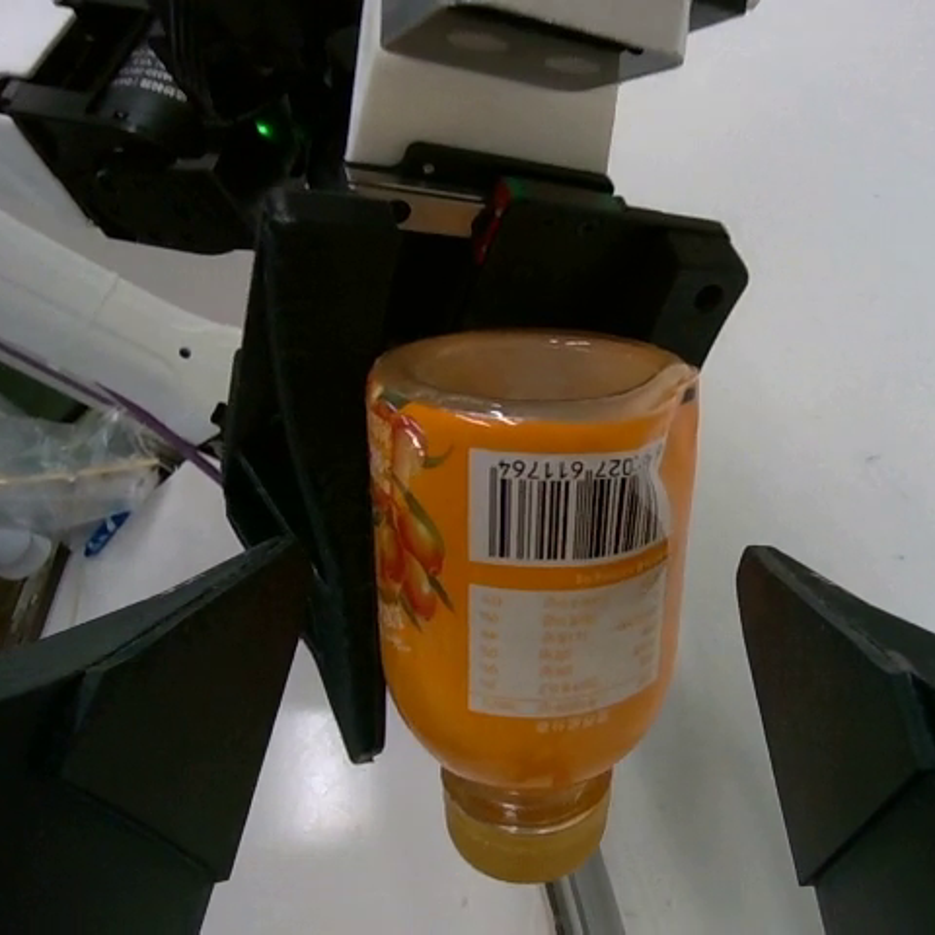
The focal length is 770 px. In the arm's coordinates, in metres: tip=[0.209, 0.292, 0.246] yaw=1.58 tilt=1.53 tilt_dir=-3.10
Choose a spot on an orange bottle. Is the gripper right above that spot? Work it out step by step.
Orange bottle: at (536, 622)
Going straight down, the gripper lands at: (521, 563)
Error right in the picture ~ 0.007 m
Error up in the picture ~ -0.016 m
Picture right, in the arm's axes = (cos(yaw), sin(yaw)) = (cos(1.58), sin(1.58)) = (-0.009, 1.000)
Picture up, in the arm's axes = (-sin(yaw), cos(yaw)) = (-1.000, -0.009)
Move = error right * picture right + error up * picture up = 0.007 * (-0.009, 1.000) + (-0.016) * (-1.000, -0.009) = (0.016, 0.007) m
Goal = tip + move = (0.209, 0.292) + (0.016, 0.007) = (0.225, 0.299) m
Length of the move = sqrt(0.016**2 + 0.007**2) = 0.017 m
Lined up (within 0.02 m)? 0.017 < 0.02, so yes
